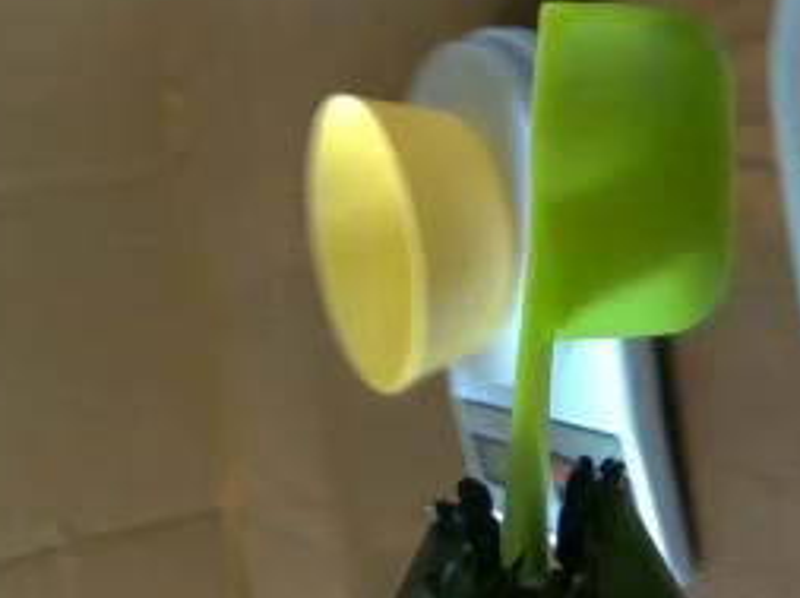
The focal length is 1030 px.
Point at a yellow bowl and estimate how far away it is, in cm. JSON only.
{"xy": [403, 178], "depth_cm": 36.0}
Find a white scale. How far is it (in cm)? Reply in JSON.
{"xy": [472, 83], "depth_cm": 40.5}
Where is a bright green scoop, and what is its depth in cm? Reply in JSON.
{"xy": [633, 118], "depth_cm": 11.2}
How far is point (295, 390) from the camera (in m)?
0.858
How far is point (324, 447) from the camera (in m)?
0.799
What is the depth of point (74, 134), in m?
1.100
